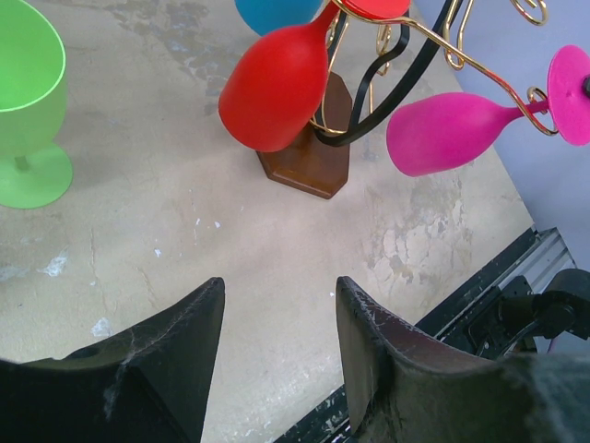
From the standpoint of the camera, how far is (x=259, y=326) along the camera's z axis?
1.288ft

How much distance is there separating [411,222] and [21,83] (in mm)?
490

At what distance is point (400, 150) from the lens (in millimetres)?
378

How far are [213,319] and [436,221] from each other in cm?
52.9

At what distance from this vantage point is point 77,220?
1.108ft

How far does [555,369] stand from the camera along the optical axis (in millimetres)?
32

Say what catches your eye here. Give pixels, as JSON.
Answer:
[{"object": "green glass", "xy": [28, 102]}]

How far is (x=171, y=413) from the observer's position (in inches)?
3.13

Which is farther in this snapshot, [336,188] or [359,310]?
[336,188]

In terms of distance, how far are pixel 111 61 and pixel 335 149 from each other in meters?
0.294

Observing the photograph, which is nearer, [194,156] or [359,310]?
[359,310]

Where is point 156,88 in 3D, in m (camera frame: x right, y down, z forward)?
(-0.168, -0.160, 0.417)

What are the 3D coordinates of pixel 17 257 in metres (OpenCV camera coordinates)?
(-0.244, 0.028, 0.307)

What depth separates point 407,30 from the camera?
1.101ft

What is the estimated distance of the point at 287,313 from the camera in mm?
413

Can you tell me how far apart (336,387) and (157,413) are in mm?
382

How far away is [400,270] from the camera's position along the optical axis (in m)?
0.516

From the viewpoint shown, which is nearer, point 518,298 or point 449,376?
point 449,376
